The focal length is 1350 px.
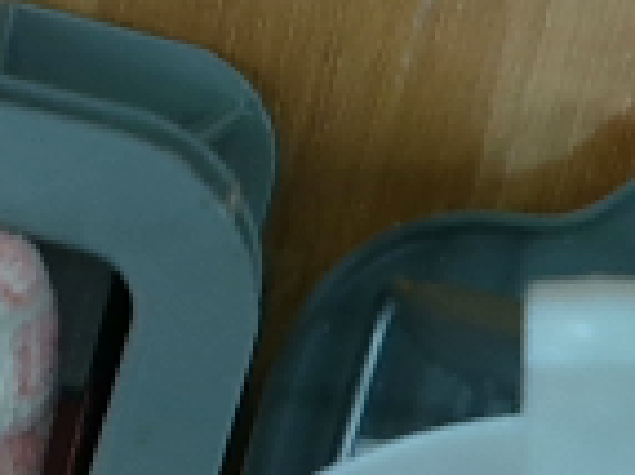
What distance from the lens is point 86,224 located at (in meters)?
0.175

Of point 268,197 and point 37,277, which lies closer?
point 37,277

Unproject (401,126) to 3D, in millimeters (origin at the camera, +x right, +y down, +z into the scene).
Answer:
(18, -24, 293)

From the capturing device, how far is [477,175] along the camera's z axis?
11.62 inches

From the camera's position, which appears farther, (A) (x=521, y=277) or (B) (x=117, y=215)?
(A) (x=521, y=277)

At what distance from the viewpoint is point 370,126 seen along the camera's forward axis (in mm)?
293

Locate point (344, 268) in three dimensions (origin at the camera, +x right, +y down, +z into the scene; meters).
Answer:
(0.005, 0.006, 0.271)

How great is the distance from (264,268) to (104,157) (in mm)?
129

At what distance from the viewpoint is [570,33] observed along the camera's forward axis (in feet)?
0.944

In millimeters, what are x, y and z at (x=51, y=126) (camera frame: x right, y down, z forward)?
(-32, -14, 172)

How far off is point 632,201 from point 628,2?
0.149 feet

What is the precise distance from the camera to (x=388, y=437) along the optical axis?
28.1 centimetres

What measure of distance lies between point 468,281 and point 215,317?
0.107 metres

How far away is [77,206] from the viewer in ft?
0.571

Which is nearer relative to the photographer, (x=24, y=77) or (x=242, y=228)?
(x=242, y=228)

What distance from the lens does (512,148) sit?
29.4cm

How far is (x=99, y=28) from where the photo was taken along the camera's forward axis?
274mm

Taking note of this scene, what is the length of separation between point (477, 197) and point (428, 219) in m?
0.033

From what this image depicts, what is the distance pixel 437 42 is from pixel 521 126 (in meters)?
0.026

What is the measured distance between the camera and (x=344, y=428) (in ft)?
0.846

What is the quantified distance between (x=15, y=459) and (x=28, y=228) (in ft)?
0.124
